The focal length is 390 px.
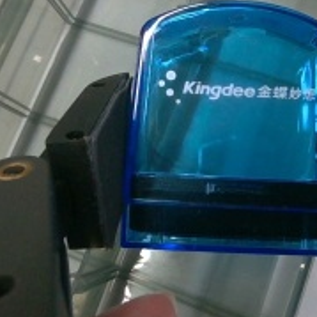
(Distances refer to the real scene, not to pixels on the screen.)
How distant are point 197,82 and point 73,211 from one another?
41 millimetres

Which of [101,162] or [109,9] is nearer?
[101,162]

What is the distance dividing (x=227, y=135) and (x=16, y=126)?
12.2cm

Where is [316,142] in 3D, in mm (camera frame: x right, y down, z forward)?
(37, -4, 88)

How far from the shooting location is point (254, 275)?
0.151 metres

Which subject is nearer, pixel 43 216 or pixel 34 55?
pixel 43 216

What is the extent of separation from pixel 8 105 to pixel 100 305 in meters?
0.097

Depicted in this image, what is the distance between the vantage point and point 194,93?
0.093m

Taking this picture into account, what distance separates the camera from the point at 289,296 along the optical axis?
147mm

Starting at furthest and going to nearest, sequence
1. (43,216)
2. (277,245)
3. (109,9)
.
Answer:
(109,9) → (277,245) → (43,216)

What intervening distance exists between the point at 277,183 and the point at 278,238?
0.042ft

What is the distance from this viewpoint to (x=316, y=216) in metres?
0.086

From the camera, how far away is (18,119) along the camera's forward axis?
0.598 ft

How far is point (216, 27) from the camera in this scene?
0.095 metres

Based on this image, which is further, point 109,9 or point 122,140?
point 109,9

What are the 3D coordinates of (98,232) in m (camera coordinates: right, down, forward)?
(-0.012, 0.016, 0.085)

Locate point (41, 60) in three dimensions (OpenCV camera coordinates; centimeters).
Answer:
(-5.4, -4.6, 18.6)

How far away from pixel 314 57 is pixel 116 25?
0.378ft

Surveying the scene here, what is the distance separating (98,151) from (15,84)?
124mm

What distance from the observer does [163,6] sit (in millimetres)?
180

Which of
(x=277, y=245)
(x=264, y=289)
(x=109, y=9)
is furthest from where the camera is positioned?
(x=109, y=9)

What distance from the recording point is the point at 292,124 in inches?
3.50

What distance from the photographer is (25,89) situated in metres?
0.184
